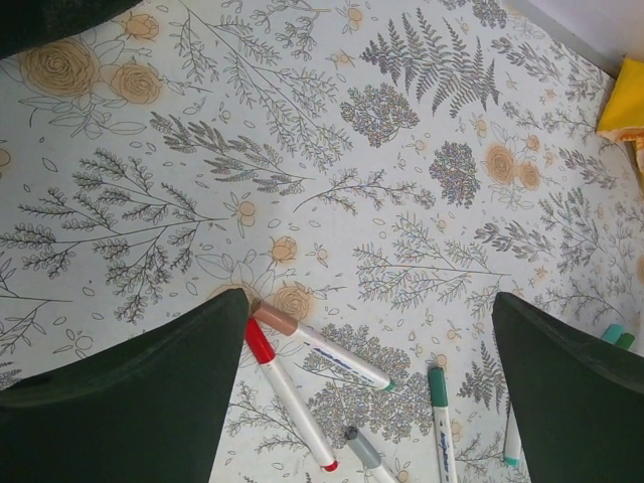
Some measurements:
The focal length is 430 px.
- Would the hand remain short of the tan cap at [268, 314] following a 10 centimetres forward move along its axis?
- no
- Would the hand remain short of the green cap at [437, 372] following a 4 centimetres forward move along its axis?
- yes
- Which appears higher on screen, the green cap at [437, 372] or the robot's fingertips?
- the robot's fingertips
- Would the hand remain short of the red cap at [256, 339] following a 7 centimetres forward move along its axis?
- no
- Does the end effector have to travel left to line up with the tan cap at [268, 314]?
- yes
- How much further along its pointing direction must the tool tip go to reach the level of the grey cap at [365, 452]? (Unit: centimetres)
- approx. 0.6 centimetres
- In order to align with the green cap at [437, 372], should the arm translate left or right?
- right
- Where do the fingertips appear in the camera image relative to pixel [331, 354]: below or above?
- above
